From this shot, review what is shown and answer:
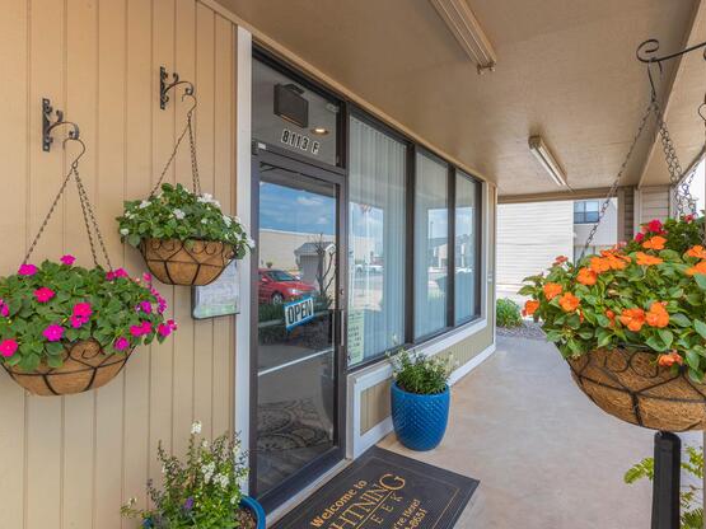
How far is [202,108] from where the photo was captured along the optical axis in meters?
1.79

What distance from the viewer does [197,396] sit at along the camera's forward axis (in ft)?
5.87

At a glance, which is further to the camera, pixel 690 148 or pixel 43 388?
pixel 690 148

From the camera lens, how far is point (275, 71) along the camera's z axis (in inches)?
89.7

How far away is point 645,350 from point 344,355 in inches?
83.5

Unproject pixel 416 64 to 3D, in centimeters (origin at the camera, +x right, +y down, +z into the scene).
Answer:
(37, -117, 229)

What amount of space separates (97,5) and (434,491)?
2.89 metres

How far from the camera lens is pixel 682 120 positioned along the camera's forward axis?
3119 mm

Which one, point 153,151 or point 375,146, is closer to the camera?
point 153,151

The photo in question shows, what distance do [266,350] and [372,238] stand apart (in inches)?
54.4

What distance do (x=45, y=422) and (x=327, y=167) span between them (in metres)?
1.93

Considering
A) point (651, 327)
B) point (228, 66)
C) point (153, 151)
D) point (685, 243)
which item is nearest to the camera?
point (651, 327)

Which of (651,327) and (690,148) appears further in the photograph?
(690,148)

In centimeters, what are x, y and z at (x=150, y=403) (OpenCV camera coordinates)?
(-83, 57, 161)

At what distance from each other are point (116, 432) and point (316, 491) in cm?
134

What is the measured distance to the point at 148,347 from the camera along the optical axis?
1592mm

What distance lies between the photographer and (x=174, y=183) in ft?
5.51

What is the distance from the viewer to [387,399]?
126 inches

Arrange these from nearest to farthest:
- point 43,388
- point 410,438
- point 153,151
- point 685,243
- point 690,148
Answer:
point 43,388
point 685,243
point 153,151
point 410,438
point 690,148

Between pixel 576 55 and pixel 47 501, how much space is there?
3.10 metres

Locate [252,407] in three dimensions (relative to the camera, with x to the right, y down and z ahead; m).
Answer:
(-0.53, 0.75, 2.06)

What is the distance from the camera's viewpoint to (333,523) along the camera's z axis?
2101 millimetres

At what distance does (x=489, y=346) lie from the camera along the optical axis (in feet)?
19.1
